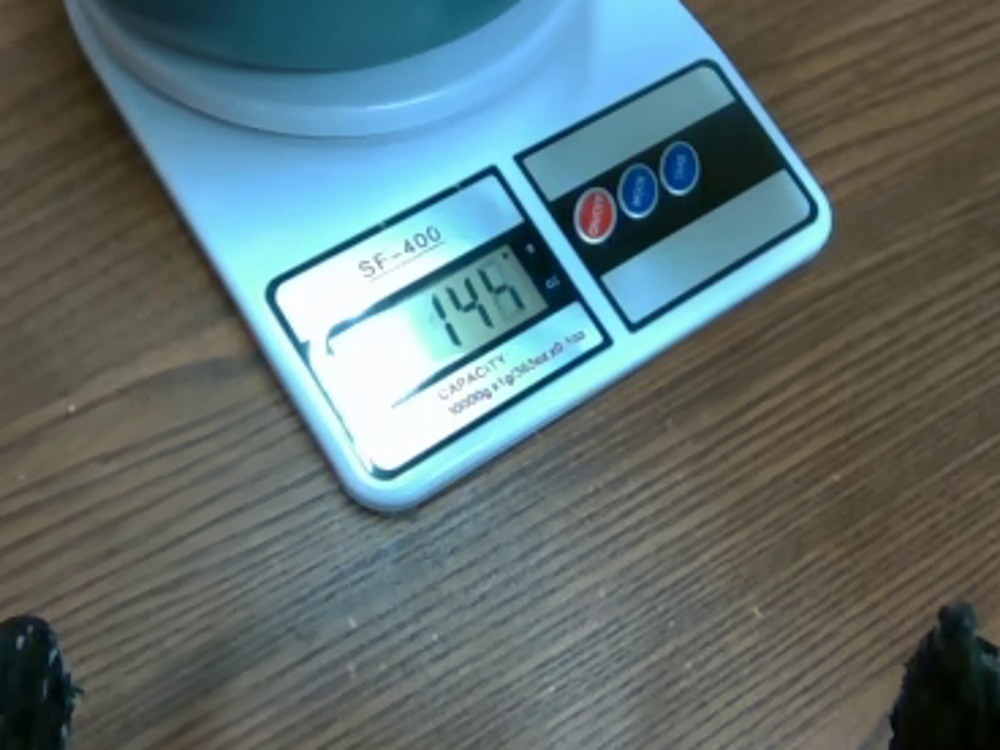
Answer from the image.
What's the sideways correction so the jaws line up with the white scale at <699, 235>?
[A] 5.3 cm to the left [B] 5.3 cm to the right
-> B
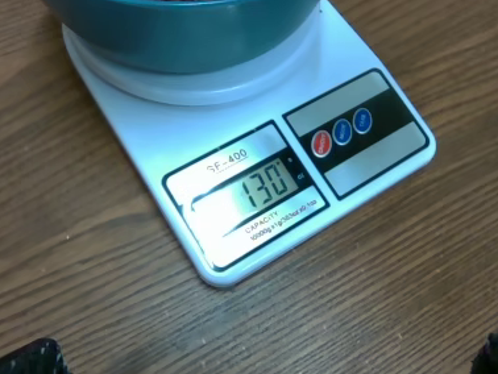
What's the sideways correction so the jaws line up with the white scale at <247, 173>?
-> 1.4 cm to the left
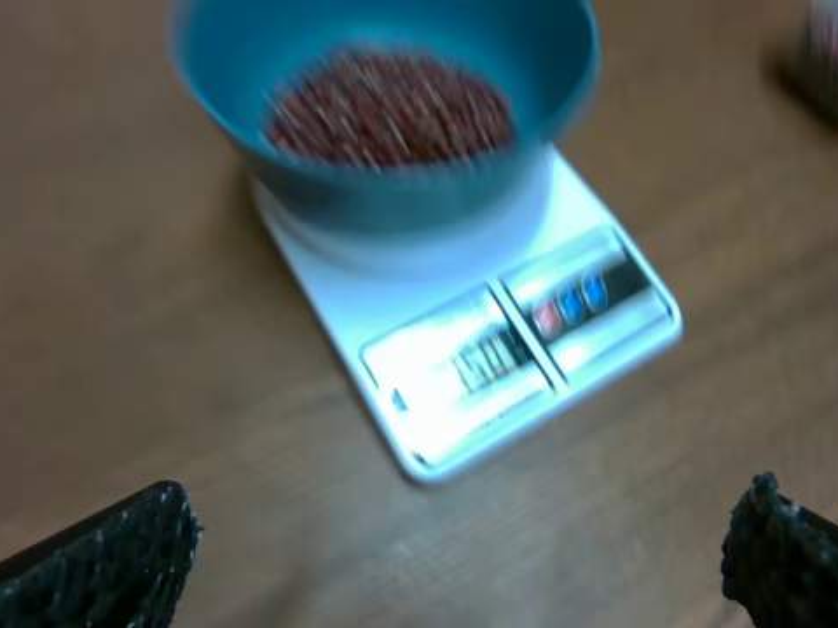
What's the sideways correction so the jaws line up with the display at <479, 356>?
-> 0.4 cm to the right
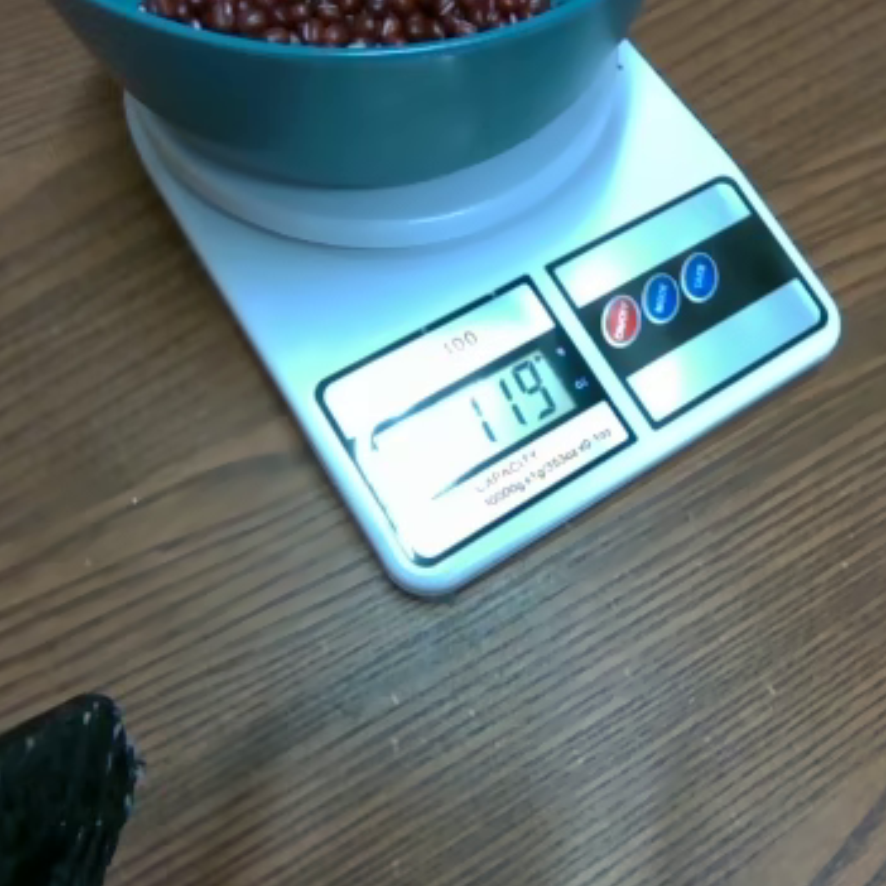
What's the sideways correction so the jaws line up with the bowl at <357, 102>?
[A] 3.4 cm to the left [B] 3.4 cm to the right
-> A
